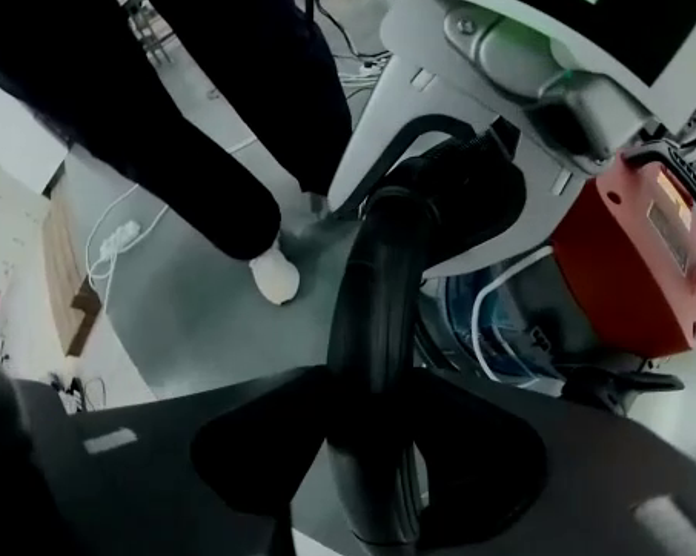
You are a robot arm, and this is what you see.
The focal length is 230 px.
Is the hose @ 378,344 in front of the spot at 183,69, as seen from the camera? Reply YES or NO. YES
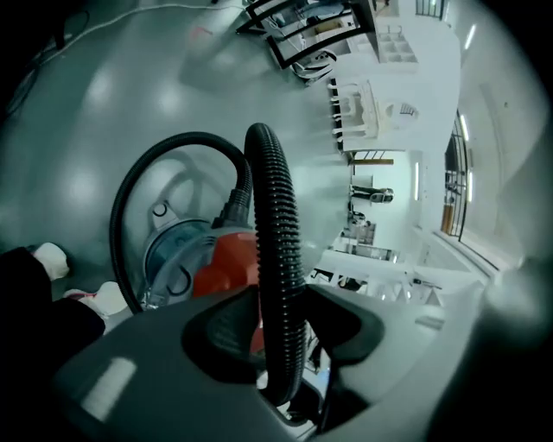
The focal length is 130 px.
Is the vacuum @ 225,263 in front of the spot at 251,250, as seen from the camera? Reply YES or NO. YES
